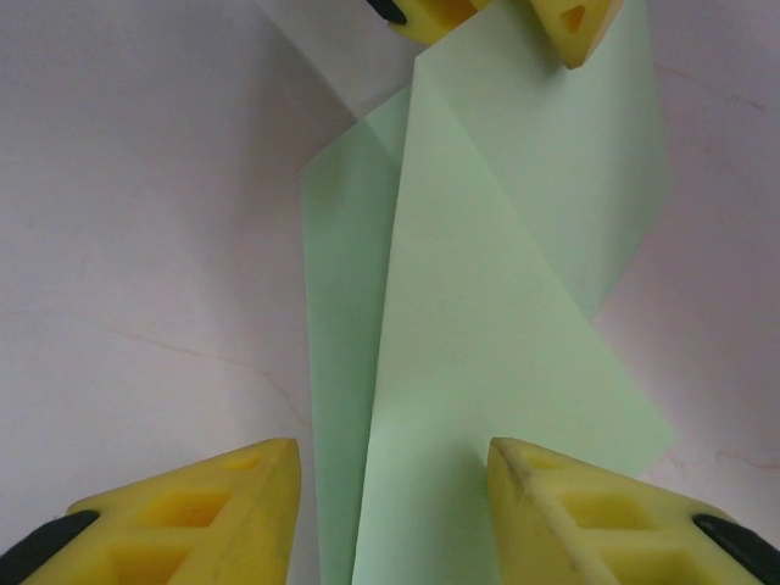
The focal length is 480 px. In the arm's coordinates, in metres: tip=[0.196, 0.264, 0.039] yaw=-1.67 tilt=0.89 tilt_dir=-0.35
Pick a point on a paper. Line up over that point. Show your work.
Paper: pixel (350, 182)
Where the gripper would land: (371, 466)
Offset right in the picture ~ -0.006 m
Offset up in the picture ~ 0.082 m
Picture right, in the arm's axes = (cos(yaw), sin(yaw)) = (cos(-1.67), sin(-1.67)) = (-0.099, -0.995)
Picture up, in the arm's axes = (-sin(yaw), cos(yaw)) = (0.995, -0.099)
Move = offset right * picture right + offset up * picture up = -0.006 * (-0.099, -0.995) + 0.082 * (0.995, -0.099) = (0.082, -0.002) m
New position = tip + move = (0.196, 0.264) + (0.082, -0.002) = (0.278, 0.262) m
Distance to move = sqrt(0.082**2 + (-0.002)**2) = 0.082 m
Already lined up (within 0.02 m)? 0.082 >= 0.02, so no
